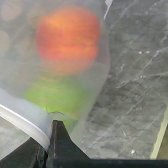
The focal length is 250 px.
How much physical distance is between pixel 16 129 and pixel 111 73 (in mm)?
178

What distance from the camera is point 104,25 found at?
38.8 cm

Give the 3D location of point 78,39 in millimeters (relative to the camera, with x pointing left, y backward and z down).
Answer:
(9, -375, -66)

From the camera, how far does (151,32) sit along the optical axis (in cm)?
37.6

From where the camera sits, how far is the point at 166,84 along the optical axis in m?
0.367

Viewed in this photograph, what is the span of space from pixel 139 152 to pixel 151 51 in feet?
0.483

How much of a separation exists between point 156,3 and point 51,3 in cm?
15.6

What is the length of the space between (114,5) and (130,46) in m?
0.067

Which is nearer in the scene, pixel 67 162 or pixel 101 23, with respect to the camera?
pixel 67 162

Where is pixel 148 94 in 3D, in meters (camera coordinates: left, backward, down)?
(-0.092, -0.370, 0.015)

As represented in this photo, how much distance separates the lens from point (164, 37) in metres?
0.372

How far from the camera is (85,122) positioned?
382mm

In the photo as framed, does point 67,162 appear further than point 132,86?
No

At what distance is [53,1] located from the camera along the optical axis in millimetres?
395

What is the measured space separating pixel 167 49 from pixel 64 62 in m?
0.148

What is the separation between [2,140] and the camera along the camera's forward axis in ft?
1.320

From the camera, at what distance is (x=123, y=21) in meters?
0.384

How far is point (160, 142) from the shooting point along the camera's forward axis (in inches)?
11.18

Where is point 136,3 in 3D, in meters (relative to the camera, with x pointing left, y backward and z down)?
(-0.076, -0.383, -0.119)

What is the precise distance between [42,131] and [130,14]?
1.010 feet
